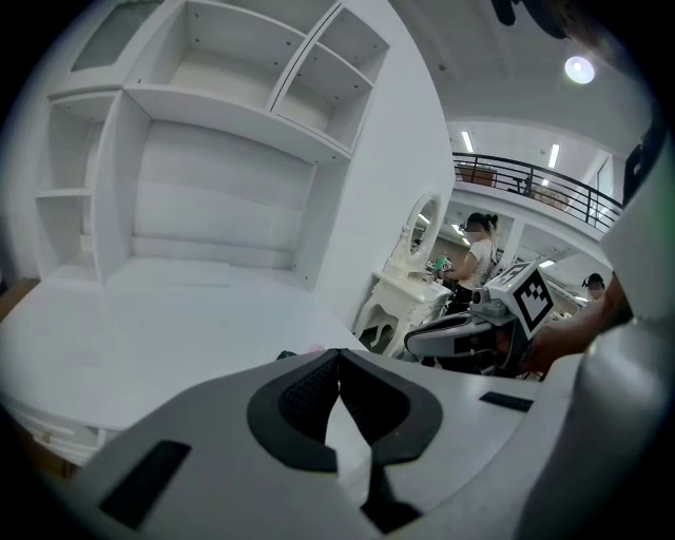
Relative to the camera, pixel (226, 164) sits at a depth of 452 millimeters.
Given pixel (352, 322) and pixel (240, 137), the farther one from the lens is pixel (352, 322).
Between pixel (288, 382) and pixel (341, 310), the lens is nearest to pixel (288, 382).
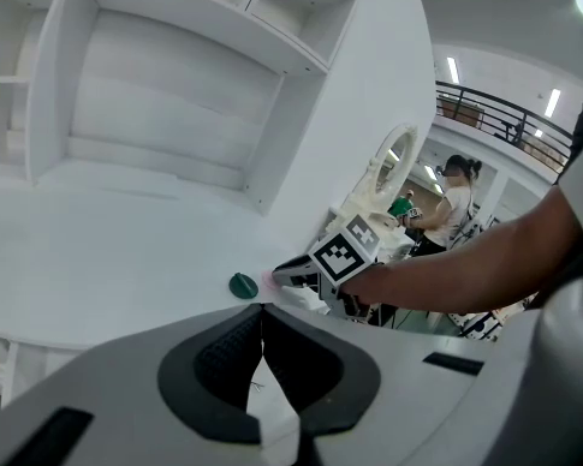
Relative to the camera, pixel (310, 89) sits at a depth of 475 millimeters.
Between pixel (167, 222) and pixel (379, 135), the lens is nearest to pixel (167, 222).
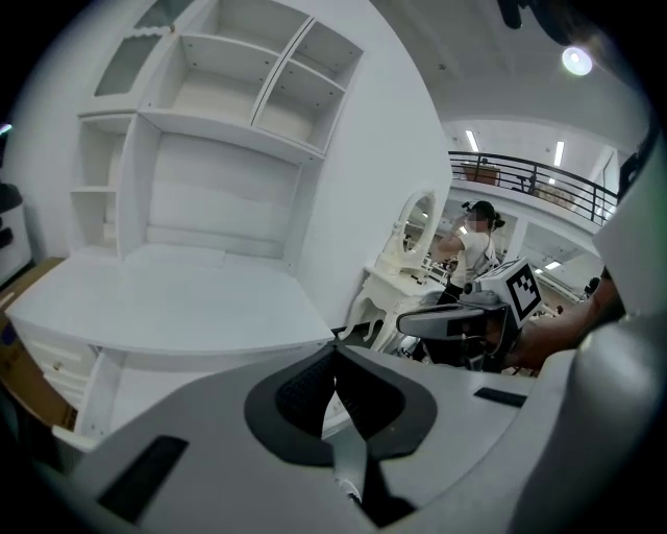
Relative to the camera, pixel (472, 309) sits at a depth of 152 millimeters.
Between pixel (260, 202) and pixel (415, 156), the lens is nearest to pixel (260, 202).
